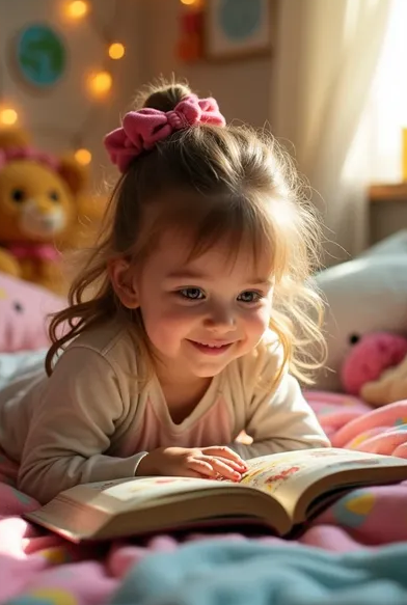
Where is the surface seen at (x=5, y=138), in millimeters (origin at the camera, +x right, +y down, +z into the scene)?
(-565, -468, 2469)

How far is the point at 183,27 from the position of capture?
2711 millimetres

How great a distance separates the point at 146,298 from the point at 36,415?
0.21 m

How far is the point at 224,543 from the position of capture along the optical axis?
75cm

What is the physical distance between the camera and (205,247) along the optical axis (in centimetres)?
103

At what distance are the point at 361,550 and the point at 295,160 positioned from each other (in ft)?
5.28

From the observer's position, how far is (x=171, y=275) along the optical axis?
1054 millimetres

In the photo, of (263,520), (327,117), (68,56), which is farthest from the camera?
(68,56)

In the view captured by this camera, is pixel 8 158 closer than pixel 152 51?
Yes

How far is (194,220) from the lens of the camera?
1.05 meters

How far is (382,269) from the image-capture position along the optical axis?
179 cm

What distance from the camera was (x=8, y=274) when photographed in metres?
2.23

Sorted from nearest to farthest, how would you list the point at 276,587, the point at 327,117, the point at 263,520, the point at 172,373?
the point at 276,587
the point at 263,520
the point at 172,373
the point at 327,117

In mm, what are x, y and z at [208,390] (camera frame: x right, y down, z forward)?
(6, 122, 1204)

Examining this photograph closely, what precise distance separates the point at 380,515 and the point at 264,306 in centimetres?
33

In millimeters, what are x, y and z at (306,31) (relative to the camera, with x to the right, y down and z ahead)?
(271, -712, 2271)

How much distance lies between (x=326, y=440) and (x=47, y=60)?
181 centimetres

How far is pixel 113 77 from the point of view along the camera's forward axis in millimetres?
2825

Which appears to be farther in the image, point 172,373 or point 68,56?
point 68,56

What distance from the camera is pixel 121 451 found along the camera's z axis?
1.17 m

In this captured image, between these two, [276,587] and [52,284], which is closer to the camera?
[276,587]

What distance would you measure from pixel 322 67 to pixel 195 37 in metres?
0.58

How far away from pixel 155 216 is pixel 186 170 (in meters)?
0.07
